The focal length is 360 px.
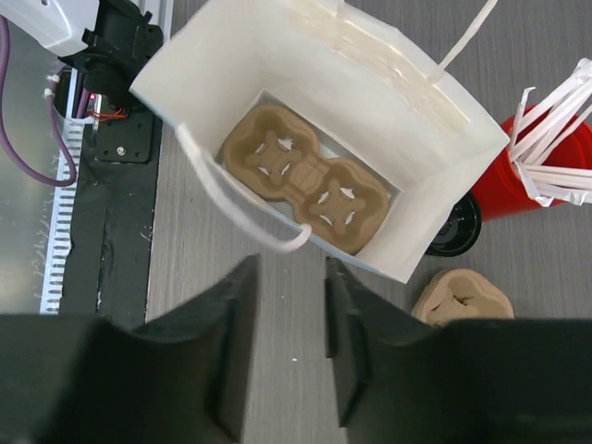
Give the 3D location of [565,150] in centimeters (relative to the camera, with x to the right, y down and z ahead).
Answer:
(30.3, -8.0, 40.5)

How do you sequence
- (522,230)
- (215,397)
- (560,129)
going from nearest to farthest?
1. (215,397)
2. (560,129)
3. (522,230)

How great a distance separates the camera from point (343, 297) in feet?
0.33

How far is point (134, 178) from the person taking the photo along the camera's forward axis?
47.7 cm

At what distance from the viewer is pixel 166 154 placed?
48.7 cm

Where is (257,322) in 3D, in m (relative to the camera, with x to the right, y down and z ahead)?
(-0.051, 0.130, 0.465)

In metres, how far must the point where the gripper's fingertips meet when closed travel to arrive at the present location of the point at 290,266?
0.33

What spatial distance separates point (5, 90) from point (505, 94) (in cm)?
70.9

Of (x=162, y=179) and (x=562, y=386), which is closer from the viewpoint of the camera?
(x=562, y=386)

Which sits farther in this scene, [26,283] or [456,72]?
[456,72]

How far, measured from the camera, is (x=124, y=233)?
1.529 ft

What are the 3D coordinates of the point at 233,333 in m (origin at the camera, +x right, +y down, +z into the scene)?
(-0.017, 0.030, 0.098)

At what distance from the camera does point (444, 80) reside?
0.26 meters

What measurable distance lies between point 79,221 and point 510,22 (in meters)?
0.70

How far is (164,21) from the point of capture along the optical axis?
51.5cm

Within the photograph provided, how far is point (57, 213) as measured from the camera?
0.46 m

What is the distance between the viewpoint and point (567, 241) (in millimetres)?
517

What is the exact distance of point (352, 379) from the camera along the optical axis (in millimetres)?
84

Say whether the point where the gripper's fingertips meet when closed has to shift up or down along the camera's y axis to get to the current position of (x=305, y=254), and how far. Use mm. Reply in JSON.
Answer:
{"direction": "down", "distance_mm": 26}

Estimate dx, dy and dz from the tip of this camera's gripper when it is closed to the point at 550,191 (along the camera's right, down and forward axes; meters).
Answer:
(0.244, -0.046, 0.191)

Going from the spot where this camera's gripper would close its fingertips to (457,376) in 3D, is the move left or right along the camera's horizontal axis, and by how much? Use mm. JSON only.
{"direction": "right", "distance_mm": 20}

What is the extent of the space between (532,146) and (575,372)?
0.45 m

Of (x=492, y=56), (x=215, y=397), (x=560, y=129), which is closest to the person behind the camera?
(x=215, y=397)

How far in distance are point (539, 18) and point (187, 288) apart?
67.3cm

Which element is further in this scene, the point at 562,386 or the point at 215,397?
the point at 215,397

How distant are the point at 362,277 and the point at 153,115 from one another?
1.167 ft

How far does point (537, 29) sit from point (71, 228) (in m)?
0.74
